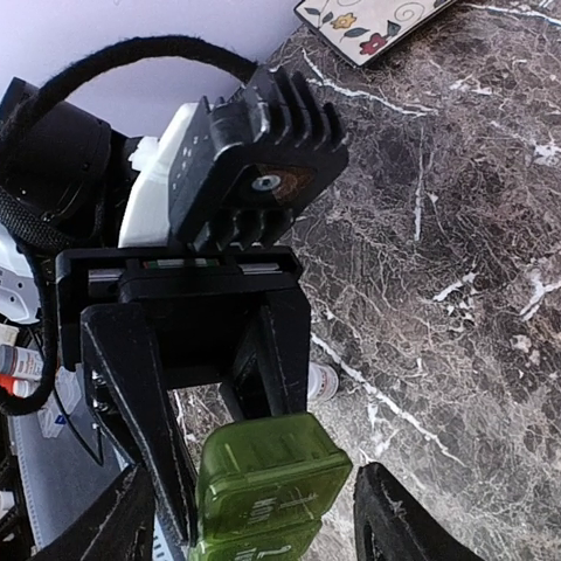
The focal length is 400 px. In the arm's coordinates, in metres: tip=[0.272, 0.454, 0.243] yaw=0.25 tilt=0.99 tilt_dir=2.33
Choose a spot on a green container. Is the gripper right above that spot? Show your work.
Green container: pixel (275, 472)
Spot straight below the gripper: (253, 484)
Error right in the image ≈ 0.007 m
Error up in the image ≈ 0.003 m
Image right, in the arm's axes = (cos(yaw), sin(yaw)) = (cos(0.25), sin(0.25)) = (0.969, 0.247)
Image up, in the arm's axes = (-sin(yaw), cos(yaw)) = (-0.247, 0.969)
Move = error right × image right + error up × image up = 0.007 × (0.969, 0.247) + 0.003 × (-0.247, 0.969) = (0.006, 0.005) m
Goal = tip + move = (0.272, 0.454) + (0.006, 0.005) = (0.278, 0.459) m
Length of the move = √(0.006² + 0.005²) = 0.008 m
Lined up (within 0.02 m)? 0.008 < 0.02, so yes
